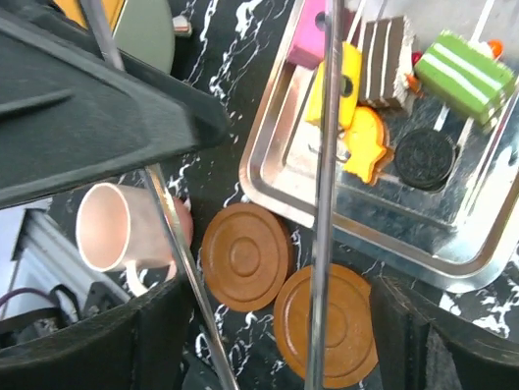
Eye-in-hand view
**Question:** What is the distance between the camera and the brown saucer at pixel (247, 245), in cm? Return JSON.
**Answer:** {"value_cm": 38.9}

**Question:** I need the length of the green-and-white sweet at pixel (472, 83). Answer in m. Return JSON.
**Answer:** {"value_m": 0.067}

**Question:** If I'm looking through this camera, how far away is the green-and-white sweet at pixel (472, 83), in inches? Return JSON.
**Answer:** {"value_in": 10.6}

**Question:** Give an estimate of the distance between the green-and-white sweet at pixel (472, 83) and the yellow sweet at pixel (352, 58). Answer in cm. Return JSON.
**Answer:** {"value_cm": 9.8}

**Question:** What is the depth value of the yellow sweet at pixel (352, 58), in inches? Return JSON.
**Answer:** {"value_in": 12.3}

